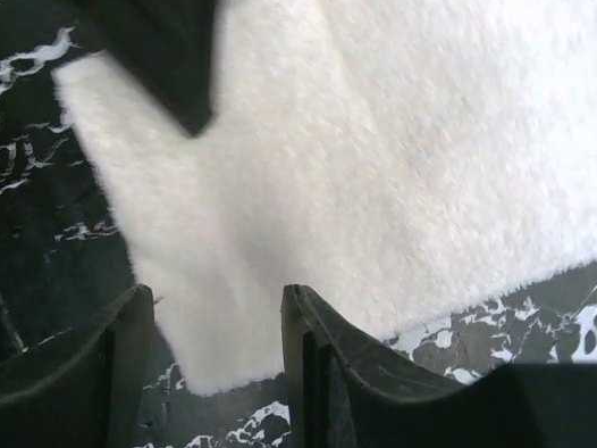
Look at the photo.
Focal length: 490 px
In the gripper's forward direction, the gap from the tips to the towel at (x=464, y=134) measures seven centimetres.
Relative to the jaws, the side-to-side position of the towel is ten centimetres right.
